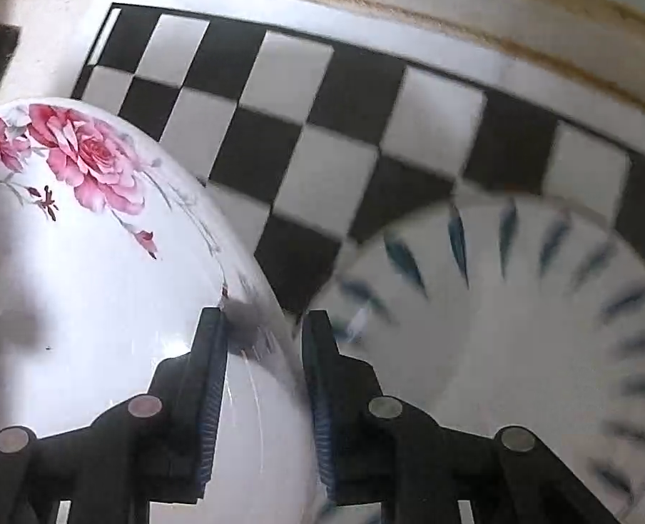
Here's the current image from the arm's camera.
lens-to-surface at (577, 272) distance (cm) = 20
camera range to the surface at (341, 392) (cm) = 9
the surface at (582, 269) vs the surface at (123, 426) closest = surface at (123, 426)
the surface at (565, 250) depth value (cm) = 21
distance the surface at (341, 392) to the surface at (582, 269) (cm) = 18
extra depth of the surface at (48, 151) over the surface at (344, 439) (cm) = 6
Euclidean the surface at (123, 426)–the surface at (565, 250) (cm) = 21
